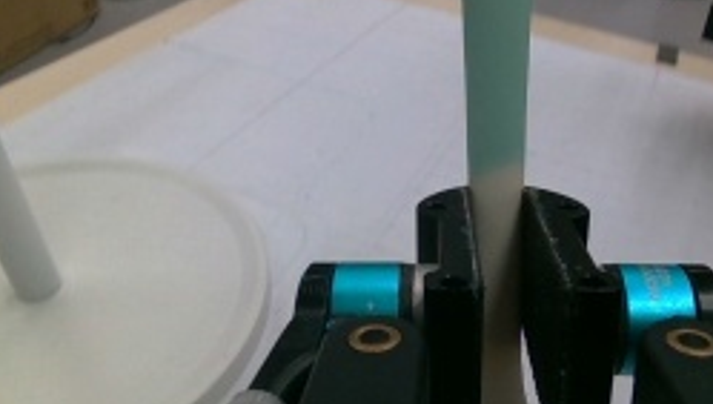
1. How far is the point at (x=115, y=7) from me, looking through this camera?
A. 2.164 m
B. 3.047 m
A
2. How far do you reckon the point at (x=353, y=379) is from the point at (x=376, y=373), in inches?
0.1 in.
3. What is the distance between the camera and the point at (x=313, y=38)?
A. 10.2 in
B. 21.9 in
B
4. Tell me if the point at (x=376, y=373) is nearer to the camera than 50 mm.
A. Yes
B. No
B
